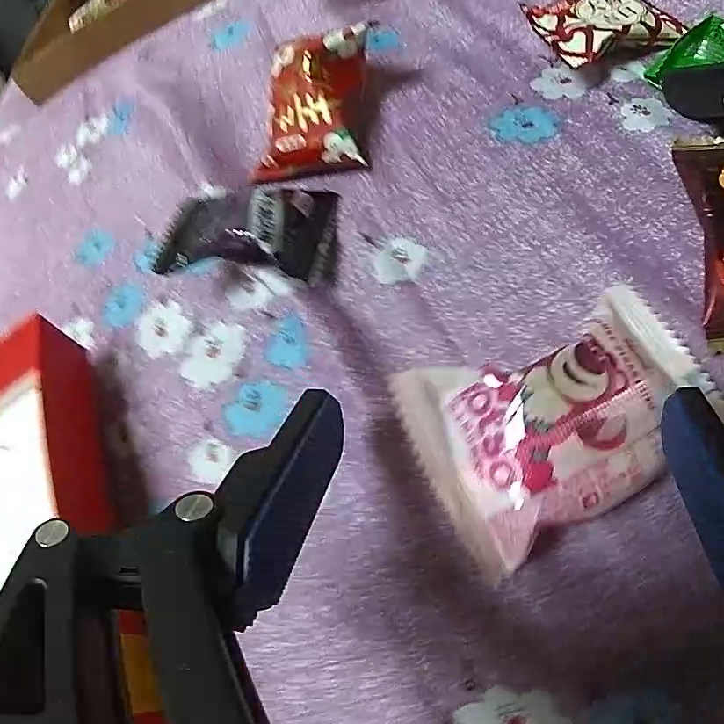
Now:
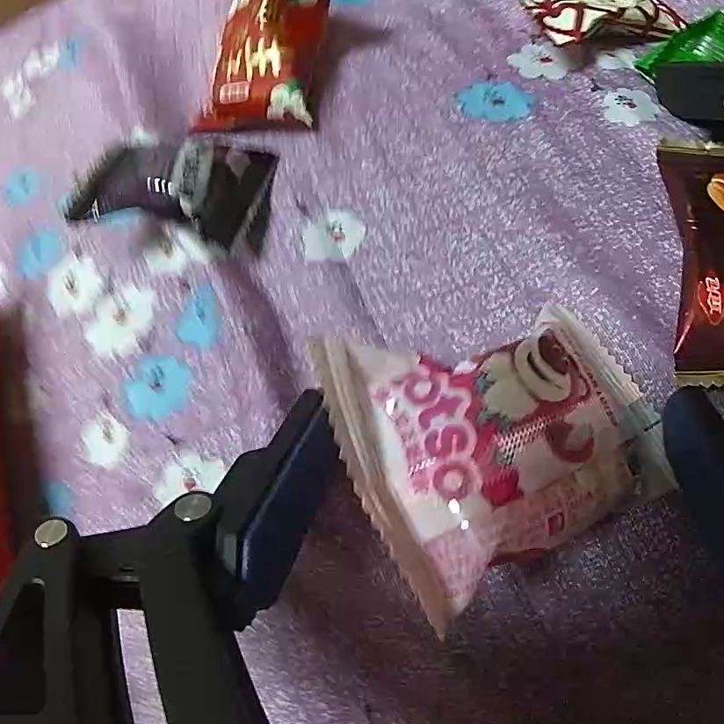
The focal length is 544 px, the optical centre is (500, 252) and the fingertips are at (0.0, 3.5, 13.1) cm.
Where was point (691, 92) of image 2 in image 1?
[696, 94]
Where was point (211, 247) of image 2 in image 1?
[291, 281]
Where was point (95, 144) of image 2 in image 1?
[164, 202]
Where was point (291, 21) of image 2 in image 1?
[333, 73]
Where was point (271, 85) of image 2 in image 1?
[324, 133]
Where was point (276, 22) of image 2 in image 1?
[320, 76]
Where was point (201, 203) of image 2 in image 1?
[280, 243]
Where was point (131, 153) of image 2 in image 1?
[203, 207]
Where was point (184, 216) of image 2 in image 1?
[263, 257]
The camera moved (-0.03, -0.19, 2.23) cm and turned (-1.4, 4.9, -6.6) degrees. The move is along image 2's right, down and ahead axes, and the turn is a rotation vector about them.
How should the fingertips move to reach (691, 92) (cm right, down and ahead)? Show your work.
Match in image 1: (696, 94)
Lens distortion: too large to triangulate
Depth ≈ 15.1 cm
Right of the camera ≈ 5.7 cm
Down from the camera ≈ -4.8 cm
Offset = (right, down, depth) − fingertips = (5.7, -4.8, 15.1) − (0.0, 3.5, 13.1) = (5.7, -8.3, 2.0) cm
Is that point where the fingertips would close? no
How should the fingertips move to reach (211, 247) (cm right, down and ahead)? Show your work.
Match in image 1: (291, 281)
Lens distortion: too large to triangulate
Depth ≈ 13.0 cm
Right of the camera ≈ -7.7 cm
Down from the camera ≈ -0.1 cm
Offset = (right, down, depth) − fingertips = (-7.7, -0.1, 13.0) − (0.0, 3.5, 13.1) = (-7.7, -3.6, -0.1) cm
Is that point where the fingertips would close? no
